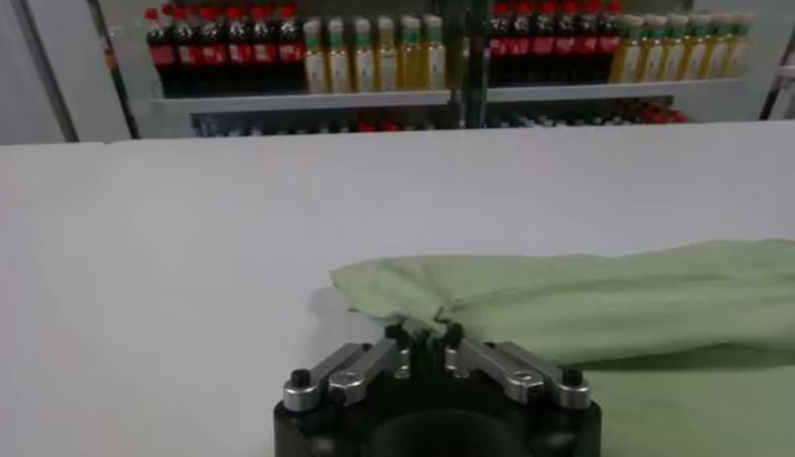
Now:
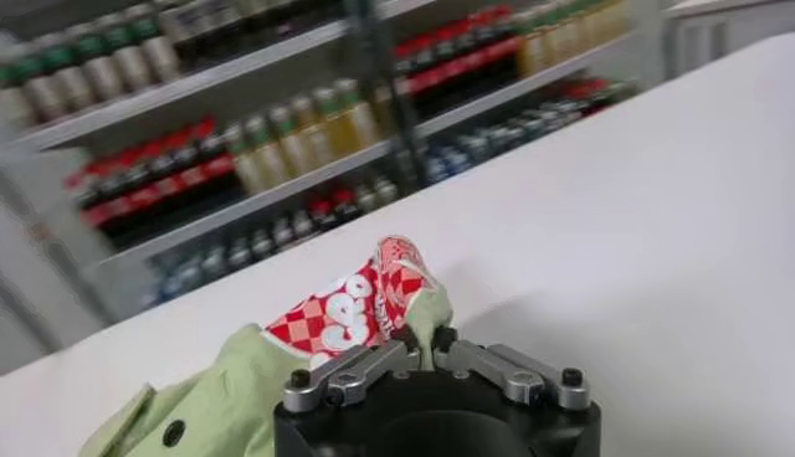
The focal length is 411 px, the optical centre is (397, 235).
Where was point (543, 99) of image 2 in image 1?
[615, 114]
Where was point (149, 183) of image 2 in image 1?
[219, 43]
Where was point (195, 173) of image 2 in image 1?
[265, 50]
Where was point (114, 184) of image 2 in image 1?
[187, 32]
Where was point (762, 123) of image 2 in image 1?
out of view
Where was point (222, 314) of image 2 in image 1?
[254, 163]
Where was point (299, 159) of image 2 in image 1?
[365, 76]
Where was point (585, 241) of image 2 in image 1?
[603, 212]
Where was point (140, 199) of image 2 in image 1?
[206, 55]
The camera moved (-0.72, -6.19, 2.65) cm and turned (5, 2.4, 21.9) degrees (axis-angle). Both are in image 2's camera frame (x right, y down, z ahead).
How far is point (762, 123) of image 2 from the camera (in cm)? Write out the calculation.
Match in image 1: out of view, so can't triangulate
Depth ≈ 45.3 cm
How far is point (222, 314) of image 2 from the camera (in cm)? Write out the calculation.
Match in image 1: (254, 163)
Lens distortion: small
With the camera's turn undone = (254, 163) rotated by (-5, -2.4, -21.9) degrees = (226, 260)
Parallax in y = 260 - 314 = -54 px
Pixels from centre = 260 - 235 = 25 px
Depth = (focal length · move down - pixels from centre · move ahead) / parallax = (411 · (-6.19) - 25 · 2.65) / (-54) = (-2544.09 - 66.25) / (-54) = -2610.34 / (-54) = 48.3 cm
